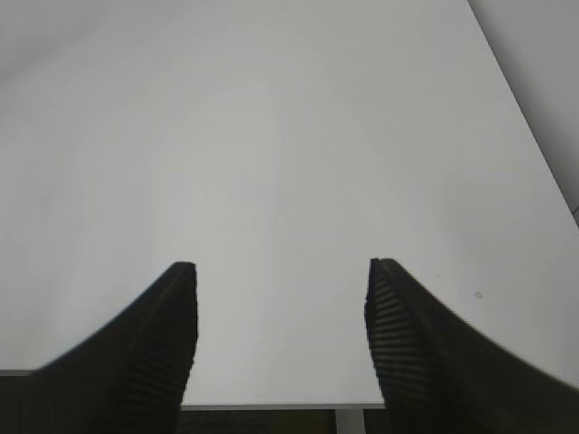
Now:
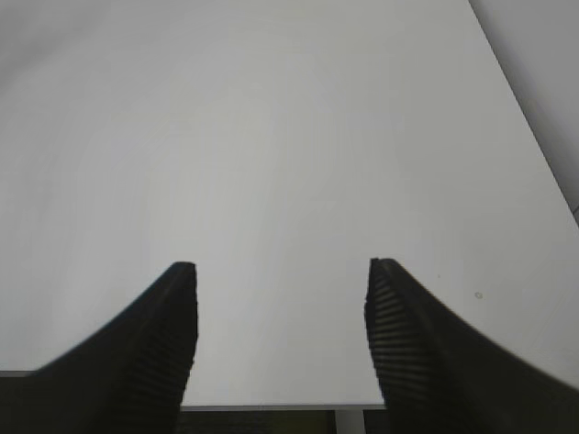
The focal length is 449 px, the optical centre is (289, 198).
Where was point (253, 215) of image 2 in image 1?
[253, 215]
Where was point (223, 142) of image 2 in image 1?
[223, 143]
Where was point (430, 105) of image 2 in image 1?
[430, 106]
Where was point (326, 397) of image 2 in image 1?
[325, 397]
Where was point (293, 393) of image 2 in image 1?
[293, 393]
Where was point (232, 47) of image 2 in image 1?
[232, 48]
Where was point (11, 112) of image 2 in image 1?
[12, 113]
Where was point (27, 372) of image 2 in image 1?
[28, 372]
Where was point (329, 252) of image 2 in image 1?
[329, 253]
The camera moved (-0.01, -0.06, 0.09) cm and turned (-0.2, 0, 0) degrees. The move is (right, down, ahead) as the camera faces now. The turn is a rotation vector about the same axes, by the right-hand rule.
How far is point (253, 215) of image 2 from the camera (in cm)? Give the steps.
Same point in image 1: (253, 215)
Lens distortion: small
Corrected for the turn = (253, 215) rotated by (0.2, 0, 0) degrees = (253, 213)
Shift in y = 213 - 215 = -2 px, too small to triangulate
Depth by eye ≈ 35.9 cm
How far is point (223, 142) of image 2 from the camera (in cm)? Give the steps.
Same point in image 1: (223, 143)
Lens distortion: small
Corrected for the turn = (223, 143) rotated by (0.2, 0, 0) degrees = (223, 141)
Shift in y = 141 - 142 = -1 px, too small to triangulate
Depth by eye ≈ 40.4 cm
